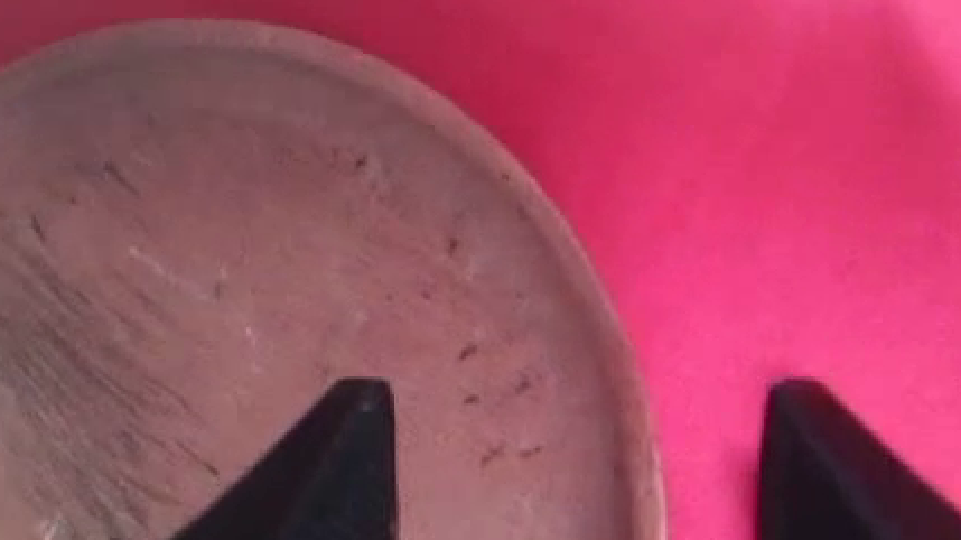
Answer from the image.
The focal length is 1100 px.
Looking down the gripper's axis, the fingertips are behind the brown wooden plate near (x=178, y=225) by 5.8 centimeters.
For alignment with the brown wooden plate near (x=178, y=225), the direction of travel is left.
